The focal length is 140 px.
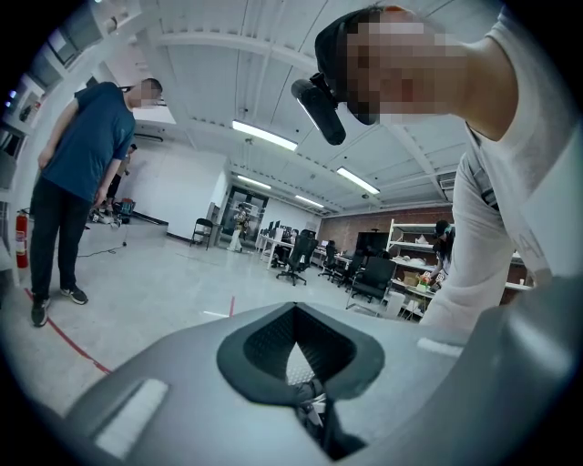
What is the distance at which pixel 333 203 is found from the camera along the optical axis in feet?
17.879

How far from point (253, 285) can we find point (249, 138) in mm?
2793

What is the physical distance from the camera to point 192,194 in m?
3.411

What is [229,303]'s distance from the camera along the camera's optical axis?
139.4cm

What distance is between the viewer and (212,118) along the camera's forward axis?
7.308 feet

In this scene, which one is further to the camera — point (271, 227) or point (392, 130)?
point (271, 227)

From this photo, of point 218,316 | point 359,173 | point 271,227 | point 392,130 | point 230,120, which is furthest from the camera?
point 271,227

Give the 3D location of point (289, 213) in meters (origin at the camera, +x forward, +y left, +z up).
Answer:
(5.390, 0.109, 0.823)

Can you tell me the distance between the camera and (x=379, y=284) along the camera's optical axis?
2.035 meters

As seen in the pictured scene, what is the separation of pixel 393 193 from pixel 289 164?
3077 millimetres

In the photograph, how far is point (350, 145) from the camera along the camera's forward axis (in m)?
2.297

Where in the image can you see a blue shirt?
(82, 173)

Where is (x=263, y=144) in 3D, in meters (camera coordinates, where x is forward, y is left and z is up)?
(2.888, 0.670, 2.140)

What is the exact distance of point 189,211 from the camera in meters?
3.412

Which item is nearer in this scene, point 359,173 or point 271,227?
point 359,173

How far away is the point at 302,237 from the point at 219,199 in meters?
3.580

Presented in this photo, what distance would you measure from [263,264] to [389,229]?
3.807 metres

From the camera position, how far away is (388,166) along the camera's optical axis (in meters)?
2.434
